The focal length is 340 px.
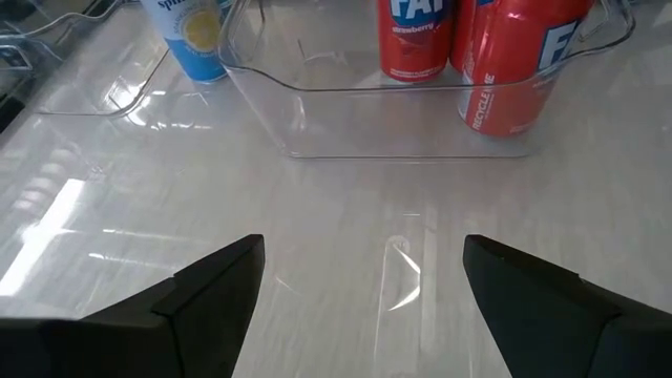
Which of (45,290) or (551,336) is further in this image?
(45,290)

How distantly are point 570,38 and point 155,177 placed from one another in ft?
1.128

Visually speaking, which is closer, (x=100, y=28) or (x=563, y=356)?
(x=563, y=356)

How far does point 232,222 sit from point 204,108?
151 millimetres

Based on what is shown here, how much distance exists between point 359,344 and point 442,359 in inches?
2.04

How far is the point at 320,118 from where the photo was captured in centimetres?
25.3

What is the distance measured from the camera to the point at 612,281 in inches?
8.54

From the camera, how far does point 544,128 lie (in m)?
0.287

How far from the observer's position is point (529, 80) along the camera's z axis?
21.7 centimetres

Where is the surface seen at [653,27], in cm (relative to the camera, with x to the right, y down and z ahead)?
(31.0, -16.1, 33.2)

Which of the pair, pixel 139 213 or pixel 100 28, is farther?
pixel 100 28

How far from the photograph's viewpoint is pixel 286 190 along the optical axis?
0.958ft

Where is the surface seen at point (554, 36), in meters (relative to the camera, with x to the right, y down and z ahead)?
(0.127, -0.092, 0.198)

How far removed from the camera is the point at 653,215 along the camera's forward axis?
0.235m

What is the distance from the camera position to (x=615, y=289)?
0.215 m

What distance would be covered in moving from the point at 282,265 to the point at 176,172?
148 millimetres

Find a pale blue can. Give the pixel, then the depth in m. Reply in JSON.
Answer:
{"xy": [197, 38], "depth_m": 0.335}

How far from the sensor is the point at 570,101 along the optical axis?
11.72 inches
